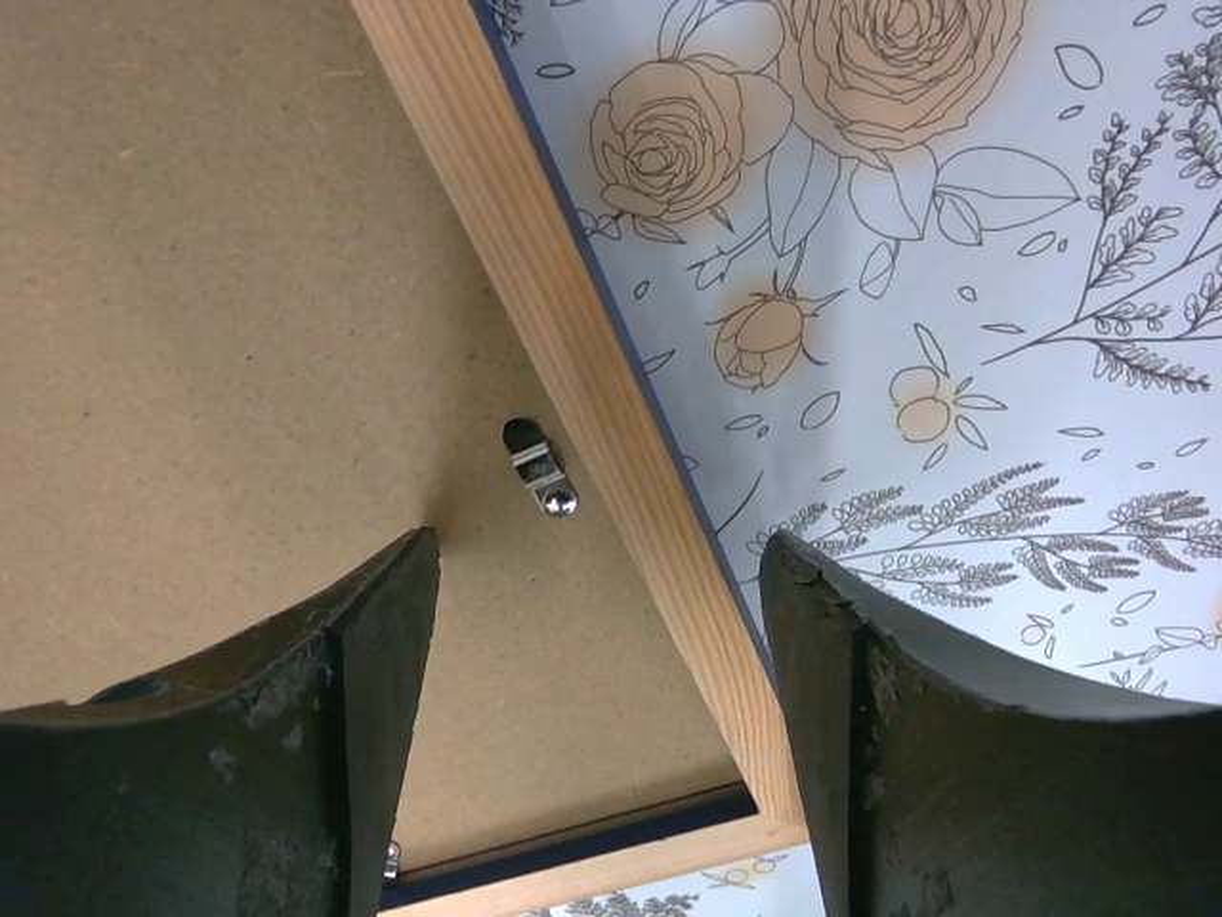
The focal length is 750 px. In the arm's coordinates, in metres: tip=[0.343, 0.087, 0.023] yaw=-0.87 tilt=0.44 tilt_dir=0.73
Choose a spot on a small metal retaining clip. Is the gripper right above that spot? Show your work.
Small metal retaining clip: at (537, 463)
Where the gripper would land: (597, 531)
Error right in the picture ≈ -0.011 m
Error up in the picture ≈ 0.017 m
Picture right, in the arm's axes = (cos(yaw), sin(yaw)) = (cos(-0.87), sin(-0.87)) = (0.645, -0.764)
Picture up, in the arm's axes = (-sin(yaw), cos(yaw)) = (0.764, 0.645)
Move = error right × picture right + error up × picture up = -0.011 × (0.645, -0.764) + 0.017 × (0.764, 0.645) = (0.006, 0.019) m
Goal = tip + move = (0.343, 0.087) + (0.006, 0.019) = (0.349, 0.106) m
Length of the move = √(0.006² + 0.019²) = 0.01992 m
Lined up (within 0.02 m)? 0.01992 < 0.02, so yes
